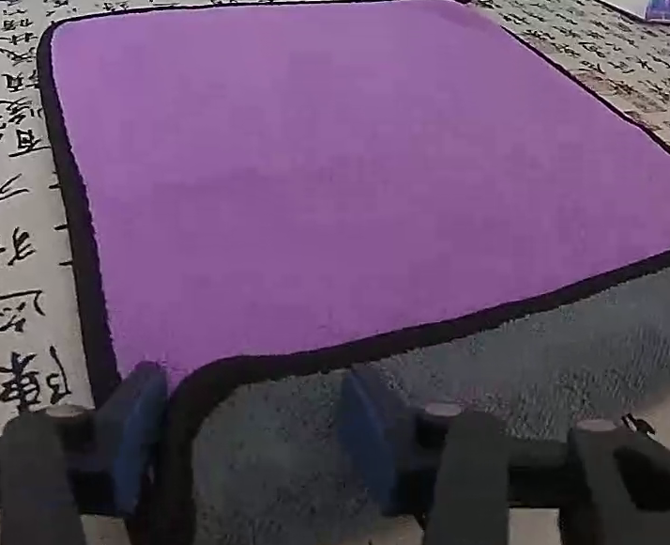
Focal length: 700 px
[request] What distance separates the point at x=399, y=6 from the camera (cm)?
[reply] ~44.9 centimetres
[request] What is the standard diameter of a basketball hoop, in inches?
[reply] 18 inches
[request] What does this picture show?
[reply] A purple cloth with black edging and a grey section at the front lies on a pale surface covered in dark written characters, with a gripper's jaws in the foreground.
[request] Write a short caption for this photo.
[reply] A gripper reaches toward a purple and grey towel.
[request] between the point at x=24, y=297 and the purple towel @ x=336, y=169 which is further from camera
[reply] the purple towel @ x=336, y=169
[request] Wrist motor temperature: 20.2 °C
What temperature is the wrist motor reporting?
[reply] The wrist motor is reporting 20.2 °C.
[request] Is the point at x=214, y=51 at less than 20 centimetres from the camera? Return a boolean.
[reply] false
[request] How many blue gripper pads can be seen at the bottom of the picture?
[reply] There are two blue gripper pads.
